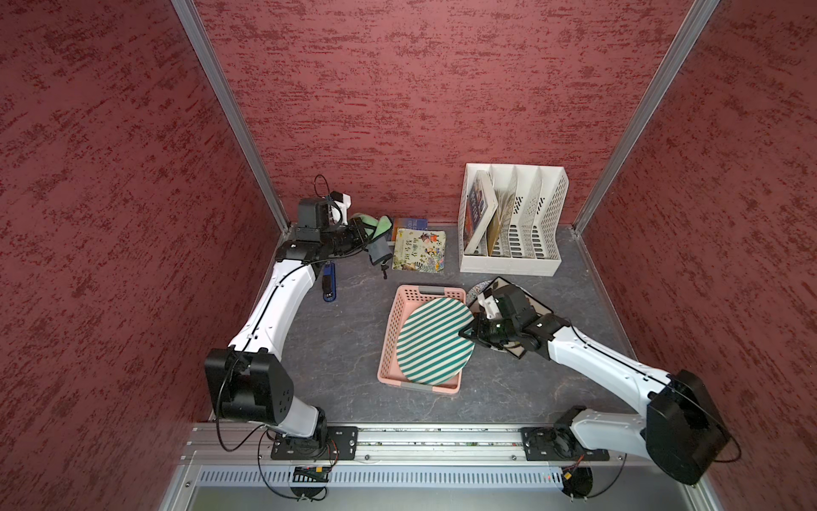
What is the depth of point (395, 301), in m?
0.925
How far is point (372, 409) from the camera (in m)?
0.805
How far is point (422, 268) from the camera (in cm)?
109.6
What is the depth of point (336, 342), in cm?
92.3
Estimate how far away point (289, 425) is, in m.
0.547
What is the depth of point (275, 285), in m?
0.514
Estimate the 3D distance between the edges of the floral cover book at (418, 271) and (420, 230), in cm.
16.2
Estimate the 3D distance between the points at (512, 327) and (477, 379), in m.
0.285
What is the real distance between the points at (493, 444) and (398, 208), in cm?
83.0
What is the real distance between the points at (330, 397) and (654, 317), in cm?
93.1
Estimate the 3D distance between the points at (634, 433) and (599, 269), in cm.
76.6
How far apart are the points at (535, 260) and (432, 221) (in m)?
0.435
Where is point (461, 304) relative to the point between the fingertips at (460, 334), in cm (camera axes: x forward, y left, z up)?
4.8, -1.0, 7.3
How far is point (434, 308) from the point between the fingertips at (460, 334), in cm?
13.1
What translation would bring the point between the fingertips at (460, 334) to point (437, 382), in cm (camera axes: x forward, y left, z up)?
-5.2, 6.5, -10.5
